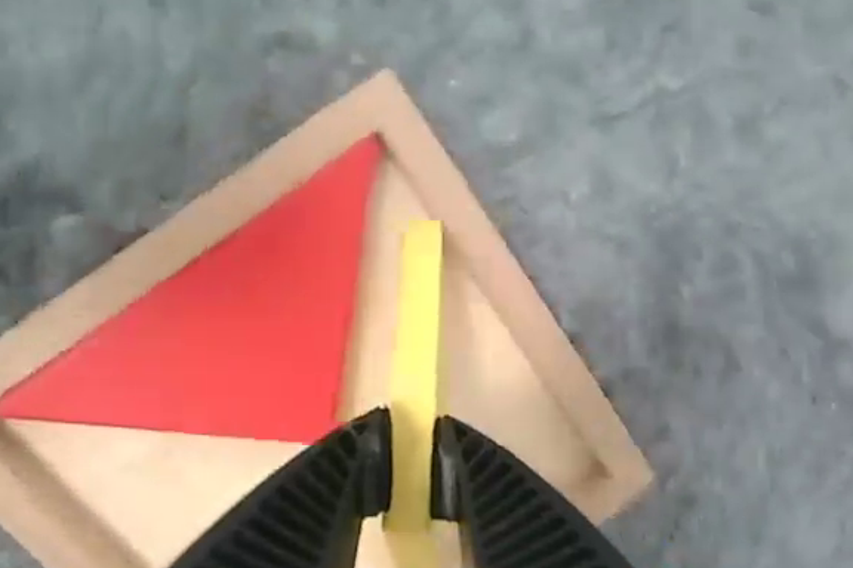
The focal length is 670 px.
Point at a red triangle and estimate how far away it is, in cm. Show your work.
Location: (224, 348)
Opposite edges: (178, 273), (296, 441)
Span in pixels = √((296 − 178)² + (441 − 273)²) = 205 px
Real span ≈ 4.5 cm
Distance = focal length × real span ÷ span in pixels = 670 × 4.5 ÷ 205 = 14.7 cm
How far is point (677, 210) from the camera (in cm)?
17.7
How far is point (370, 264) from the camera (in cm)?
15.6
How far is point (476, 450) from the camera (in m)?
0.12
